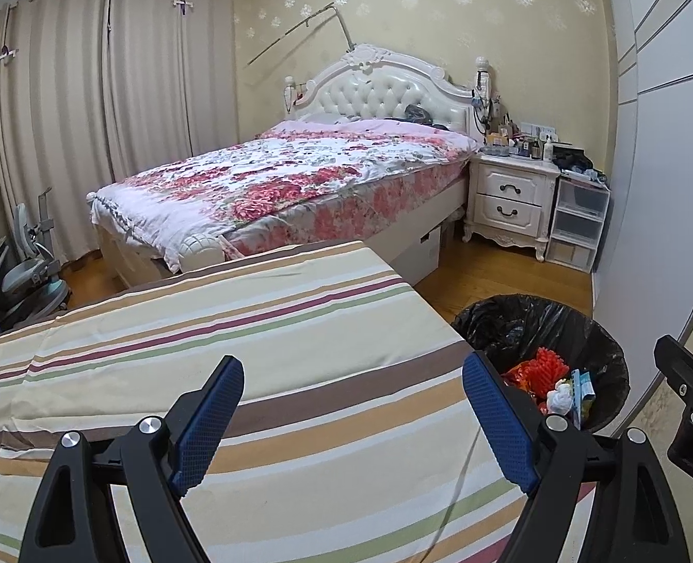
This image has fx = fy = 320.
Q: Would you say the surface at (382, 224) sits under 30 inches away from the camera?
A: No.
Q: Tell me how far into the scene the surface at (196, 36) sits, measured from the camera. No need to be exact.
A: 83 inches.
Q: From the camera, how far is the surface at (333, 243)? No need to be exact.
A: 19 inches.
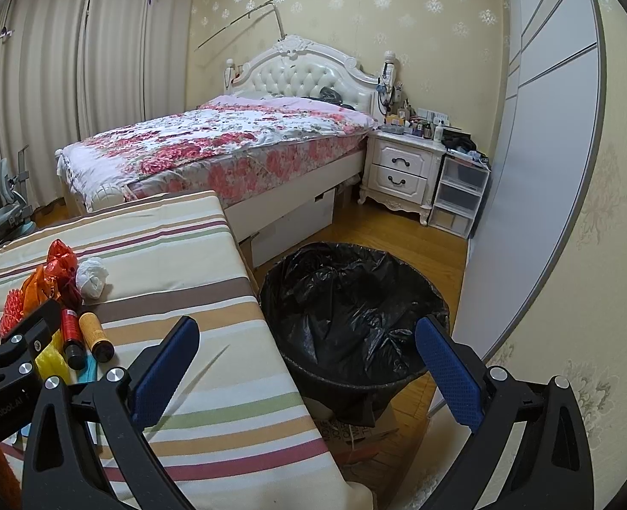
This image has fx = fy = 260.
Q: Would you say the surface at (214, 148) sits under 24 inches away from the camera?
A: No.
Q: Tell me how far into the scene the surface at (218, 164) sits, measured from the camera. No need to be exact.
A: 30 inches.
Q: From the camera, how far is the surface at (119, 310)? No need to be exact.
A: 8 inches.
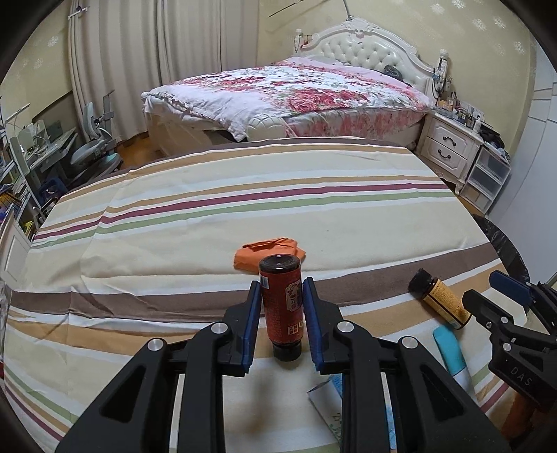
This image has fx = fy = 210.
Q: Would you say the surface at (332, 114) sits under 9.9 inches away from the camera?
A: No.
Q: Tell me how far into the scene the surface at (106, 187) sits, measured from the camera. No need to be exact.
A: 11 inches.
Q: From the camera, how far is the surface at (213, 309)? No need to be exact.
A: 6 inches.
